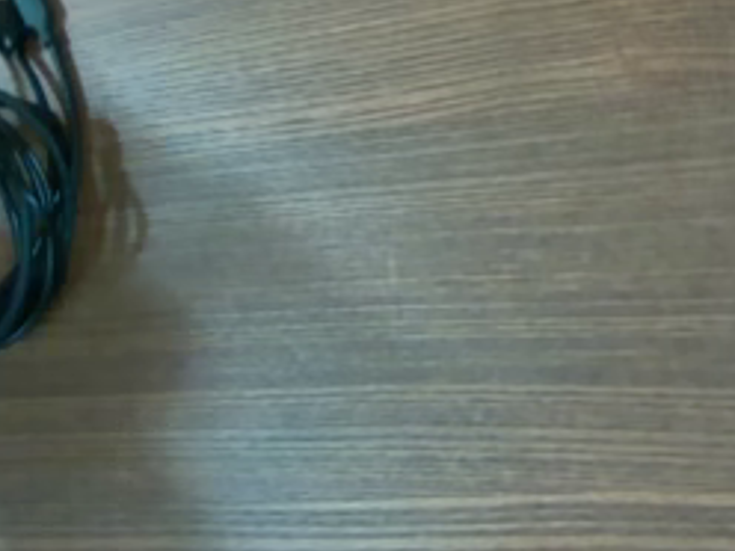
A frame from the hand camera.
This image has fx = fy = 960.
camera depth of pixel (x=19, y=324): 346 millimeters
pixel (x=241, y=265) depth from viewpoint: 327 millimeters
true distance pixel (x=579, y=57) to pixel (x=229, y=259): 133 millimeters
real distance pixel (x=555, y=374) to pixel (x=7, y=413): 194 millimeters
